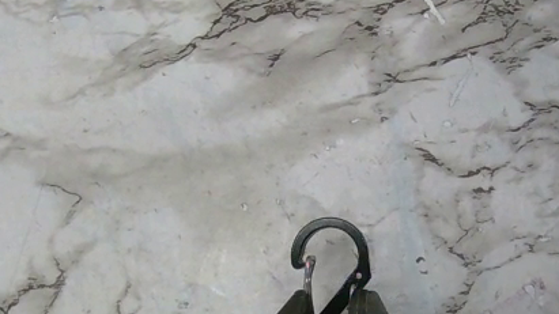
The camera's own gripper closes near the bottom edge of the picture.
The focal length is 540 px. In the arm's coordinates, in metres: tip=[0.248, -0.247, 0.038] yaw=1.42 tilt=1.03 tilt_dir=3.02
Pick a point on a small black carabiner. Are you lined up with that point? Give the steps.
Small black carabiner: at (361, 276)
Going straight down, the gripper lands at: (339, 305)
Offset right in the picture ~ 0.007 m
Offset up in the picture ~ 0.009 m
Picture right, in the arm's axes = (cos(yaw), sin(yaw)) = (cos(1.42), sin(1.42)) = (0.150, 0.989)
Picture up, in the arm's axes = (-sin(yaw), cos(yaw)) = (-0.989, 0.150)
Move = offset right * picture right + offset up * picture up = 0.007 * (0.150, 0.989) + 0.009 * (-0.989, 0.150) = (-0.008, 0.008) m
New position = tip + move = (0.248, -0.247) + (-0.008, 0.008) = (0.240, -0.239) m
Length of the move = sqrt((-0.008)**2 + 0.008**2) = 0.011 m
Lined up (within 0.02 m)? 0.011 < 0.02, so yes
